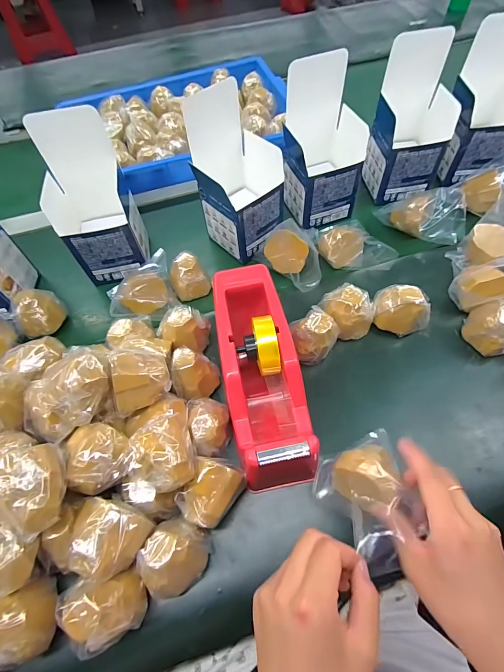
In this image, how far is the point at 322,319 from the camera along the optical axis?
1.176ft

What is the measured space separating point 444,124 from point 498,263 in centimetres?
21.4

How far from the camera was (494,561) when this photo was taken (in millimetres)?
227

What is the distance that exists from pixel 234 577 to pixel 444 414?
0.262 meters

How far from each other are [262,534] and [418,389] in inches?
8.88

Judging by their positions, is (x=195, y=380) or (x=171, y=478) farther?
(x=195, y=380)

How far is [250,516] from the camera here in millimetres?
312

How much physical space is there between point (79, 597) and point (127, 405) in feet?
0.456

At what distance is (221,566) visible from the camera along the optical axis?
0.289m

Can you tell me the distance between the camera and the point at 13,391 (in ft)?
0.989

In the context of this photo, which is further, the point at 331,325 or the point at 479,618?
the point at 331,325

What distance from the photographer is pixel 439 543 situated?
0.232m

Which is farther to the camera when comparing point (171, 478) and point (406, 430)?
point (406, 430)

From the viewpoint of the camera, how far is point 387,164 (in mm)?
465

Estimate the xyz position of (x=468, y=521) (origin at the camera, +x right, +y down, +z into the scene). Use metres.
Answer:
(0.151, 0.129, 0.234)

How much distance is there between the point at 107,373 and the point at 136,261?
211 millimetres

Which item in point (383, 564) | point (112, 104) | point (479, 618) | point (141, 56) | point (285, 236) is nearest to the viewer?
point (479, 618)

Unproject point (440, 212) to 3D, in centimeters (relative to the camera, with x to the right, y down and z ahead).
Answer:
(25.2, -16.6, 45.0)

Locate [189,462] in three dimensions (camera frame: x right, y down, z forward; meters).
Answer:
(-0.050, 0.101, 0.268)

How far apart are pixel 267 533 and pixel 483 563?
16.1 cm

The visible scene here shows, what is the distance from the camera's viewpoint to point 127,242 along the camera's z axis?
0.415m

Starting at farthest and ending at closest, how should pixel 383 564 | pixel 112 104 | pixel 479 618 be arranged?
1. pixel 112 104
2. pixel 383 564
3. pixel 479 618

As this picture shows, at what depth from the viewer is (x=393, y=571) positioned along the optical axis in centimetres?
26.4
